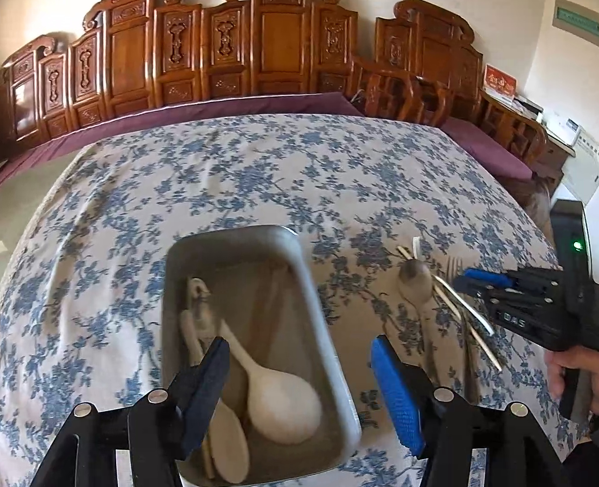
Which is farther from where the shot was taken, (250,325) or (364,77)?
(364,77)

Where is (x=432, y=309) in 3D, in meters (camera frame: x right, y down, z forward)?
(0.145, 0.070, 0.270)

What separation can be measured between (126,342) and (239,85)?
1.198 meters

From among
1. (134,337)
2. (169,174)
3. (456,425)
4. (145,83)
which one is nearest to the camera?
(456,425)

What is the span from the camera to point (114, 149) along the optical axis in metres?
0.492

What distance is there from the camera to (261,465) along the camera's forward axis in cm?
15.7

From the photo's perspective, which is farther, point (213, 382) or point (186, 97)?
point (186, 97)

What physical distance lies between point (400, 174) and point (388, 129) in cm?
23.1

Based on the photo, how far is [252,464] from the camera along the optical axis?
0.157 meters

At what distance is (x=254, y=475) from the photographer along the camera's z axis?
0.151 meters

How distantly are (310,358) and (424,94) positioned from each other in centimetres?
98.5

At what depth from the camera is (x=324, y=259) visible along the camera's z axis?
0.308 meters

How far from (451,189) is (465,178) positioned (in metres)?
0.088

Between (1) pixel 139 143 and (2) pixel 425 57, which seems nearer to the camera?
(1) pixel 139 143

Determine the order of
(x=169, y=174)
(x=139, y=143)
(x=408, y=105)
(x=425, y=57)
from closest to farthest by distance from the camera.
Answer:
(x=169, y=174) → (x=139, y=143) → (x=408, y=105) → (x=425, y=57)

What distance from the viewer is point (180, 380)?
8.4 centimetres

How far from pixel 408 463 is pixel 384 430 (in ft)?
0.128

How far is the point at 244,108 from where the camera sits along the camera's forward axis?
0.973m

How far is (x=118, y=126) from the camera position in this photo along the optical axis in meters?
0.911

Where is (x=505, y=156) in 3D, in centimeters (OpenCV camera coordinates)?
(93.1, -42.5, 95.5)

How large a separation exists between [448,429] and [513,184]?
4.301 ft

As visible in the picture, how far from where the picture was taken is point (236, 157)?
455mm

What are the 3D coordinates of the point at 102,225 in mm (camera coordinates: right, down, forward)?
(-282, -33, 324)
